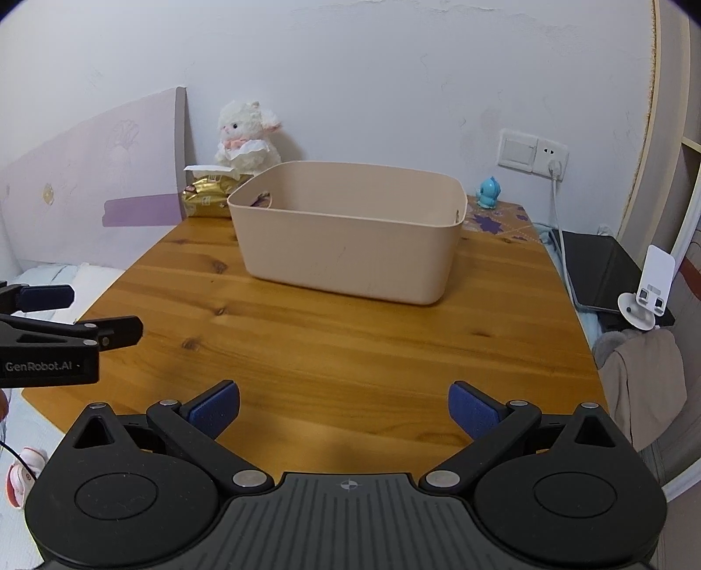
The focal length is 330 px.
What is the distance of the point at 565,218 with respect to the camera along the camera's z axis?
0.697m

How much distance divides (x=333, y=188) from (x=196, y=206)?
31.1cm

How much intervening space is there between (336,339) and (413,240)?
13.8 centimetres

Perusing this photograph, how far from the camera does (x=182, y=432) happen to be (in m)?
0.072

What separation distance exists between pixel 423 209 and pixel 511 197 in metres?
0.358

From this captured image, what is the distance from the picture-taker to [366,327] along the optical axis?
38.3 centimetres

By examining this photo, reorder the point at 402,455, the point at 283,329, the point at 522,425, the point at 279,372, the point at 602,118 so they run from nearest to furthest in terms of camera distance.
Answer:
the point at 522,425
the point at 402,455
the point at 279,372
the point at 283,329
the point at 602,118

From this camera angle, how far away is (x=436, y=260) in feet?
1.141

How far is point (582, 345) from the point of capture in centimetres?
35.4

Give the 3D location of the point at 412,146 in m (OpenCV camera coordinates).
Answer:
(0.137, -0.371, 0.680)

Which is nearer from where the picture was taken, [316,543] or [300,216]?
[316,543]

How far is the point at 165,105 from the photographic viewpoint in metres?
0.628

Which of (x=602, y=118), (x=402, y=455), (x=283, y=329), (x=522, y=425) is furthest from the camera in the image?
(x=602, y=118)

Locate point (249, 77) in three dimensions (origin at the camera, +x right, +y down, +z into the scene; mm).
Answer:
(-247, -555, 618)

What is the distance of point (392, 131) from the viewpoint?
0.666 m

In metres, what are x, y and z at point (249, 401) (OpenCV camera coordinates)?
(-0.102, 0.093, 0.304)

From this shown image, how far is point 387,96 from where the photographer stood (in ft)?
2.014

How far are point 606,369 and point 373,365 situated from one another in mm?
433

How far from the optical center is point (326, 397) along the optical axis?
0.310 meters

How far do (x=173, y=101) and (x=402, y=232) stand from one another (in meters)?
0.741

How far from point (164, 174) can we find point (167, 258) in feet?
1.238

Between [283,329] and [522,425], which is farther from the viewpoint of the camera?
[283,329]

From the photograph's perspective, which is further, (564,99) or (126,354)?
(564,99)
